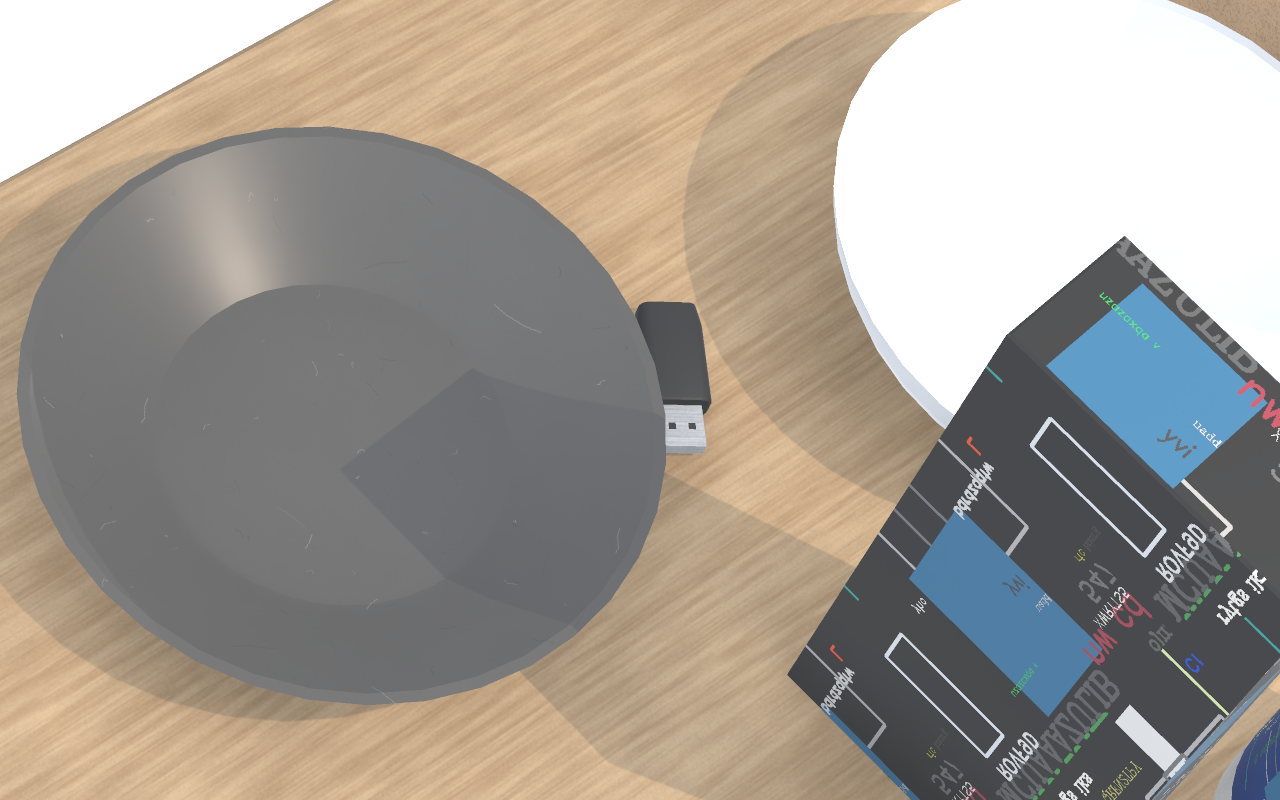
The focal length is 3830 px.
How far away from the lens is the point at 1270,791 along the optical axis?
3.065 ft

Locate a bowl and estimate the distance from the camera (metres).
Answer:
(1054, 176), 1.052 metres

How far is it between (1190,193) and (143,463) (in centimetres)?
30.4

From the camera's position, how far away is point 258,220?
975 mm

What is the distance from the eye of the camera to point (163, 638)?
90.1cm

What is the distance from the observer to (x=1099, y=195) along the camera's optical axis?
1.05m

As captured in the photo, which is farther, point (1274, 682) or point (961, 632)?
point (1274, 682)

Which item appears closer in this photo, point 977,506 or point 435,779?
point 977,506

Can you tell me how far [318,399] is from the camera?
964 millimetres

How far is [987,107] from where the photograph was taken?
104.2 cm

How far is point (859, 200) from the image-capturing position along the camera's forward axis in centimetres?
100.7

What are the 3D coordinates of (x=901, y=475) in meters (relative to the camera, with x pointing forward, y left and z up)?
(0.999, -0.068, -0.020)

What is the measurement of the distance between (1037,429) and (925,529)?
0.202ft

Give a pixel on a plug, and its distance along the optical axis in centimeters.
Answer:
(678, 370), 98.6 centimeters

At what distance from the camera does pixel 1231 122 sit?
1.05 meters

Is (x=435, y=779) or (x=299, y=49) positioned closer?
(x=435, y=779)

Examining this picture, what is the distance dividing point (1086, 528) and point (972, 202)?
0.22 metres

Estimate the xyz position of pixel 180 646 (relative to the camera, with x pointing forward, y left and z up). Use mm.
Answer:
(901, 108, -58)

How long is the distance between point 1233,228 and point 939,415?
5.16 inches
